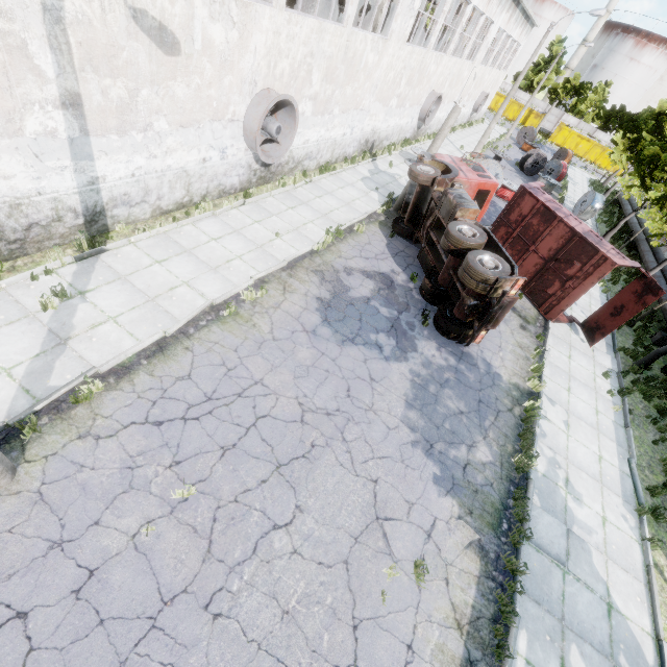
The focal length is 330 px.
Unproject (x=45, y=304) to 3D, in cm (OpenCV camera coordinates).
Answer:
(-604, -60, 699)

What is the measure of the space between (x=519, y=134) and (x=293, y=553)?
51.8m

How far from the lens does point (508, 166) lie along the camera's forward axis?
103 feet

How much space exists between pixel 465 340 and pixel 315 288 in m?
5.16

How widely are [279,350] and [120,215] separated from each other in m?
5.90

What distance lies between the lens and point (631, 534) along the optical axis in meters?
8.20

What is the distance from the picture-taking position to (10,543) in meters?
4.66

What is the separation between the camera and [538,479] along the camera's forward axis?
837cm

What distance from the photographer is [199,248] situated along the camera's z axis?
9945 mm

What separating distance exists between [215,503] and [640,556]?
980 cm

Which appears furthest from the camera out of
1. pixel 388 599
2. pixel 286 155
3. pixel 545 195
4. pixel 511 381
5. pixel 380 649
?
pixel 545 195

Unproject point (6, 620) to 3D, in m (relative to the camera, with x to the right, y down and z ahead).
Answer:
(-4.13, 3.63, 4.21)

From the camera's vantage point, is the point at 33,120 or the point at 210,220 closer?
the point at 33,120

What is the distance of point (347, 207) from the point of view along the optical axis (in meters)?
14.9

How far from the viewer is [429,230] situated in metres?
12.7

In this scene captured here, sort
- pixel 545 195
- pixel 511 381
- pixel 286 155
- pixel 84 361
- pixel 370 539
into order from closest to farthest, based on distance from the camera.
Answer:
pixel 370 539, pixel 84 361, pixel 511 381, pixel 286 155, pixel 545 195

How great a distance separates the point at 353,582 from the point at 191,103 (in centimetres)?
1170

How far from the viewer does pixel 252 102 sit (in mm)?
10586

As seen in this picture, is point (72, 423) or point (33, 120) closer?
point (72, 423)

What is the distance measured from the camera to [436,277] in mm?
12125

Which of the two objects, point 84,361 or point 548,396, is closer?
point 84,361

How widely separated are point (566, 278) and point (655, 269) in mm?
8410

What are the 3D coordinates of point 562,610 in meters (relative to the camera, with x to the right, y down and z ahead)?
(4.45, 5.38, 6.48)
